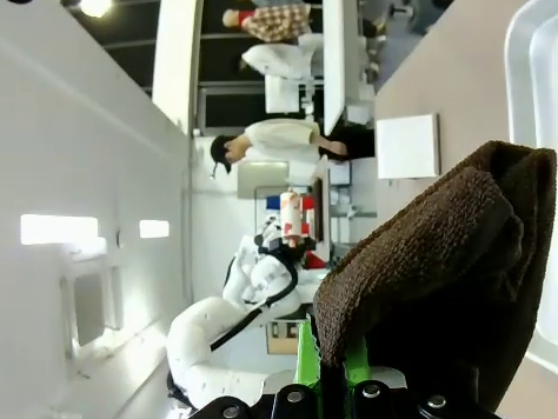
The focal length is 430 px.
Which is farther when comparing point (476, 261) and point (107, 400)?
point (107, 400)

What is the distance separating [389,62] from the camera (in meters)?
3.649

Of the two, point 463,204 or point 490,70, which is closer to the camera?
point 463,204

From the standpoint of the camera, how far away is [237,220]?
605.0cm

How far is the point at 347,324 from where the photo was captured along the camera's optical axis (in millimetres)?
117

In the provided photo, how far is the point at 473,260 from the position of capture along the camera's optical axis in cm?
11.5

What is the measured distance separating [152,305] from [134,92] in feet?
7.309

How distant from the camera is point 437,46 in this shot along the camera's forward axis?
682 mm

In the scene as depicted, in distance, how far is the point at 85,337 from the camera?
286.9 cm

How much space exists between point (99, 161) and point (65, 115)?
64.4cm

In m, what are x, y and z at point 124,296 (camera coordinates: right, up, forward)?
(-1.409, -0.770, 3.684)

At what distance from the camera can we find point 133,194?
4091mm

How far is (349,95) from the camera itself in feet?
6.092

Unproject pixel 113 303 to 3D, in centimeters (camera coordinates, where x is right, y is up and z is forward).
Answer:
(-142.6, -78.9, 345.7)

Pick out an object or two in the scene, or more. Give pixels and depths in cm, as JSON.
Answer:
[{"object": "cloth", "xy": [446, 268], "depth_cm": 11.4}]

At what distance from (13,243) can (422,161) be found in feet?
7.375

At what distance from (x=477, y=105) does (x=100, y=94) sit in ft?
11.027

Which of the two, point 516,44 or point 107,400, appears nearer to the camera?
point 516,44
